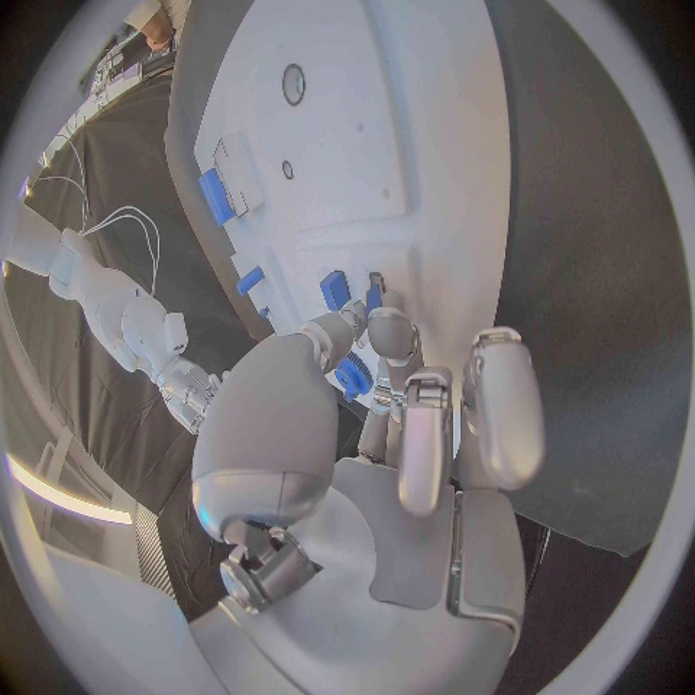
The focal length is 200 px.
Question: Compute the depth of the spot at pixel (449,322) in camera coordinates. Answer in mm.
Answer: 118 mm or so.

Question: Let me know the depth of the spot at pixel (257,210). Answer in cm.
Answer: 18.7 cm from the camera.

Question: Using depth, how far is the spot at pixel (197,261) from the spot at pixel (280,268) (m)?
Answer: The distance is about 0.985 m.

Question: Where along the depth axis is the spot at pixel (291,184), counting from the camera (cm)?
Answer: The depth is 12.6 cm.

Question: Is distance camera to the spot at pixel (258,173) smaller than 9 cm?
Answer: No

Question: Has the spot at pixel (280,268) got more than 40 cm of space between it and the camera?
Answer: No

